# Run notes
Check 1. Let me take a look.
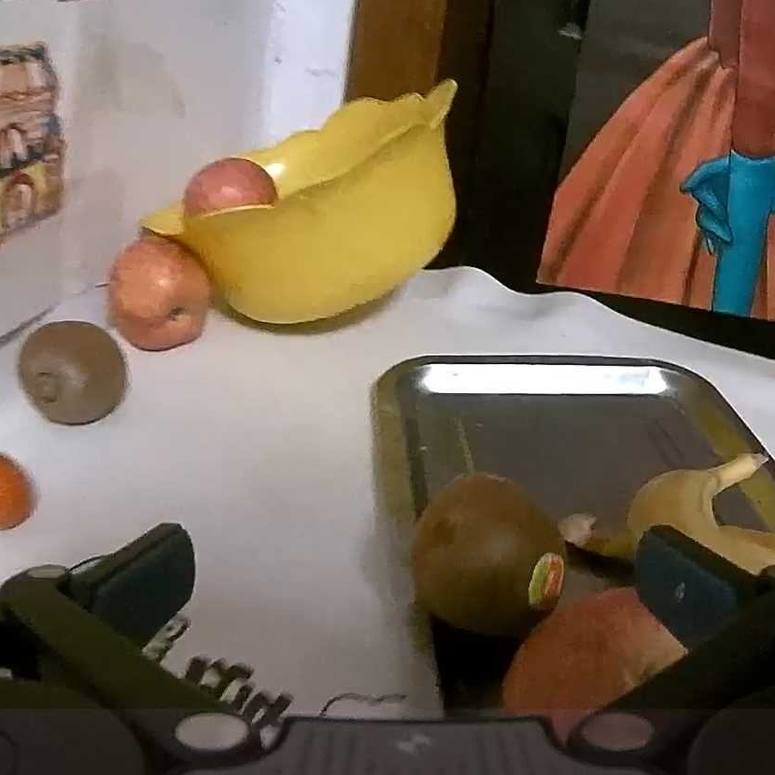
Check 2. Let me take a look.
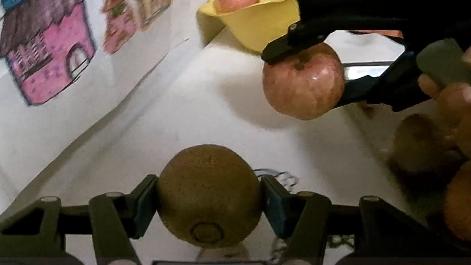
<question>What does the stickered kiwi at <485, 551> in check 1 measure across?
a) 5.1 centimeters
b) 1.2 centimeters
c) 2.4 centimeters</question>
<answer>a) 5.1 centimeters</answer>
